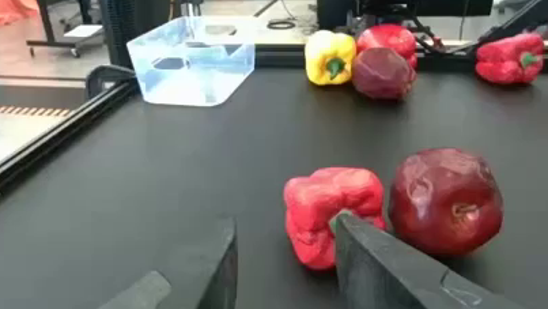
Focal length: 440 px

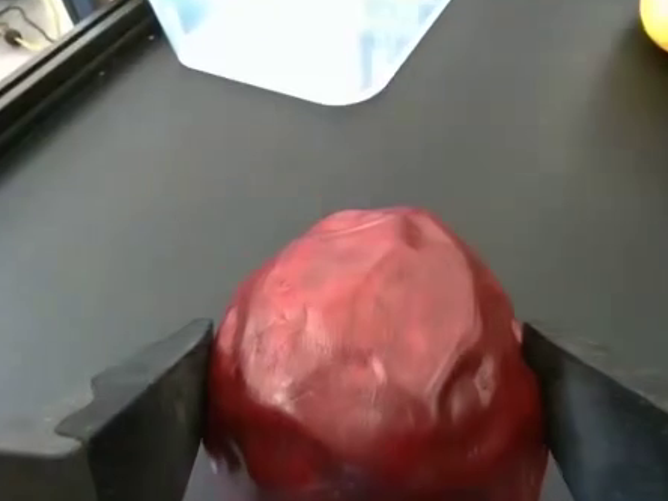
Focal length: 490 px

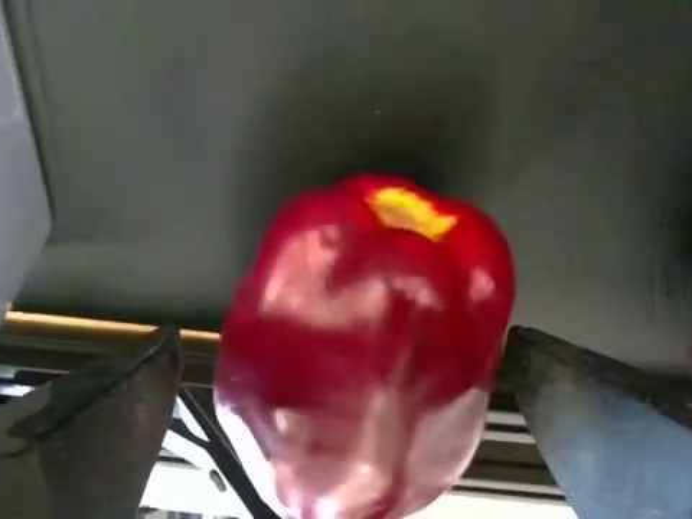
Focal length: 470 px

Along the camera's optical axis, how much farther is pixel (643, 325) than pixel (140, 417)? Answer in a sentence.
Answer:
Compared with pixel (140, 417), pixel (643, 325) is farther from the lens by 9.3 cm.
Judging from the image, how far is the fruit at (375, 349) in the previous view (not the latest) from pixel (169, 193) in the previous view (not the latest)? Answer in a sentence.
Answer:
Taking depth into account, the fruit at (375, 349) in the previous view (not the latest) and pixel (169, 193) in the previous view (not the latest) are 14.4 cm apart.
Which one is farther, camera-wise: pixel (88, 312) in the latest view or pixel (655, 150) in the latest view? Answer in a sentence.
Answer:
Given pixel (88, 312) in the latest view and pixel (655, 150) in the latest view, the farther one from the lens is pixel (88, 312) in the latest view.
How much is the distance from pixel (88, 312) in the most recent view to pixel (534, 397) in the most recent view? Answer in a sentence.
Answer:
The Euclidean distance from pixel (88, 312) in the most recent view to pixel (534, 397) in the most recent view measures 15.4 cm.
